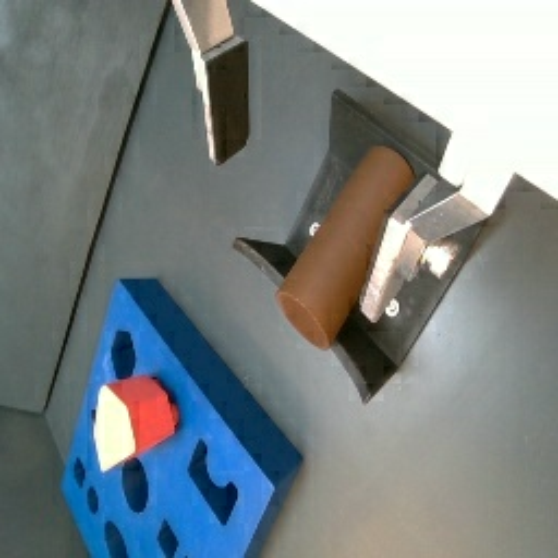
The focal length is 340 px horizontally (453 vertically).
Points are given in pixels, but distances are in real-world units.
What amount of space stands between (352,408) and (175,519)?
0.590 ft

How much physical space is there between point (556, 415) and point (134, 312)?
0.342 metres

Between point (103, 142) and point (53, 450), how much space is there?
0.357 meters

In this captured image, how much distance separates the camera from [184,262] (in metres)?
0.374

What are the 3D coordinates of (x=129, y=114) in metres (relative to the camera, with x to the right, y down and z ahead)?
(-0.173, -0.152, 0.411)

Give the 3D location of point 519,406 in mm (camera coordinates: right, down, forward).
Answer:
(157, 60, 214)

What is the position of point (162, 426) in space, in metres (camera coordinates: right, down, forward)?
(-0.093, 0.092, 0.287)

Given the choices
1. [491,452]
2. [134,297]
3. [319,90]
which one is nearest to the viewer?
[491,452]

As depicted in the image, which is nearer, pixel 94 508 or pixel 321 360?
pixel 321 360

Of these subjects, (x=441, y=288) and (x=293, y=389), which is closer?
(x=441, y=288)

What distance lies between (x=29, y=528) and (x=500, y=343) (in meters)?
0.562

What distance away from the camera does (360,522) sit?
269 mm

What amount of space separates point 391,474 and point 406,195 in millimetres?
203

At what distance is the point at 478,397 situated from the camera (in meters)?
0.226

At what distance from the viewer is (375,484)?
0.263m

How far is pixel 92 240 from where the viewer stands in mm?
469

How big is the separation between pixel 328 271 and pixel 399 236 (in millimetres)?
89

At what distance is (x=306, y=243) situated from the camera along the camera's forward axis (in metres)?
0.287

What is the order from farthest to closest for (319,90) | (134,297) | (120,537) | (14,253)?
(14,253) > (120,537) > (134,297) > (319,90)

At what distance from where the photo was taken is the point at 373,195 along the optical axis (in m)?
0.208

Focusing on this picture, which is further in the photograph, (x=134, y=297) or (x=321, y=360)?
(x=134, y=297)

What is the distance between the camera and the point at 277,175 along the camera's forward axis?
310 millimetres

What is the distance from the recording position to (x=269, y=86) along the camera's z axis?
0.315 meters
